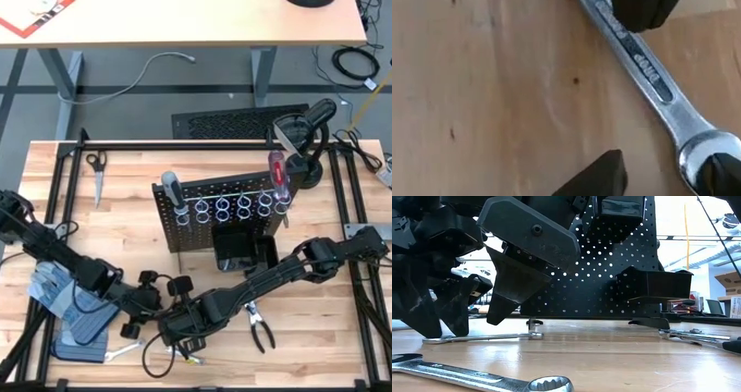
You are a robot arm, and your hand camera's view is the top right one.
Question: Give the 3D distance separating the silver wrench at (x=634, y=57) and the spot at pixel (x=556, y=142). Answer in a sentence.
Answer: The direct distance between the silver wrench at (x=634, y=57) and the spot at pixel (x=556, y=142) works out to 0.036 m.

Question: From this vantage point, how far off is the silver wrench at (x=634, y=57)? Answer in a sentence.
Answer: In this image, the depth of the silver wrench at (x=634, y=57) is roughly 0.113 m.

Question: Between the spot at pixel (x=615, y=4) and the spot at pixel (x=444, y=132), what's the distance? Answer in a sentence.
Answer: The vector from the spot at pixel (x=615, y=4) to the spot at pixel (x=444, y=132) has a length of 0.062 m.

